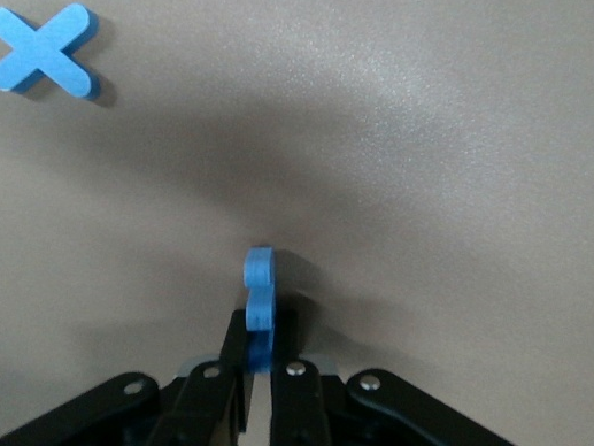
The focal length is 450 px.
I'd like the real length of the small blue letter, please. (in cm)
3.8 centimetres.
